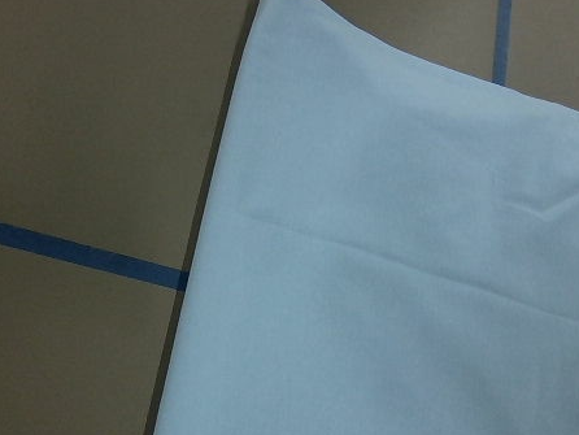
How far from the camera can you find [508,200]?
14.68 inches

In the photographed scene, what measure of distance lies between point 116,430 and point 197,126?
0.157 m

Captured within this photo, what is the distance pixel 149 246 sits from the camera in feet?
0.961

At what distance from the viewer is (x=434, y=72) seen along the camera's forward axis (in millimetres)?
382

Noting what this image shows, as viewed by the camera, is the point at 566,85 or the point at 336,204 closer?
the point at 336,204

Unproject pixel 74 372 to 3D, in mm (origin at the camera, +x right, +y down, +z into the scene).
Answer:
(-97, 70, 265)

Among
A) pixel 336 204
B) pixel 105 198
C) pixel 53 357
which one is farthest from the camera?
pixel 336 204

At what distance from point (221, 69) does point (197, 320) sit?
13.9cm

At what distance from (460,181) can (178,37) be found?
0.181 metres

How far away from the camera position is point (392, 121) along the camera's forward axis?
0.359 m

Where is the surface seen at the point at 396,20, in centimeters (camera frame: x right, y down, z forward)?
(6.6, -12.2, 38.5)

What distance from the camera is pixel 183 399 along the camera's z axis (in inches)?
10.89

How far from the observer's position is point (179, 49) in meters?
0.328

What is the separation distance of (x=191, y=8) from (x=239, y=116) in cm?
6.9

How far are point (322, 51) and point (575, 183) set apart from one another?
181 mm

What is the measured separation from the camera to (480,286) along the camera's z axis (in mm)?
349

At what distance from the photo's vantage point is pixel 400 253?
337mm

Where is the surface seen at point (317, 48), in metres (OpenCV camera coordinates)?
(0.016, -0.098, 0.356)

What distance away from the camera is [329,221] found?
1.073 ft

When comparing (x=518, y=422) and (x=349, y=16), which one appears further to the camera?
(x=349, y=16)

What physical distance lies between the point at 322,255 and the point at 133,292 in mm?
101

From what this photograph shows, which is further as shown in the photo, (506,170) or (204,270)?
(506,170)

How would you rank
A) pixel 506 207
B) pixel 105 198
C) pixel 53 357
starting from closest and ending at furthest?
1. pixel 53 357
2. pixel 105 198
3. pixel 506 207
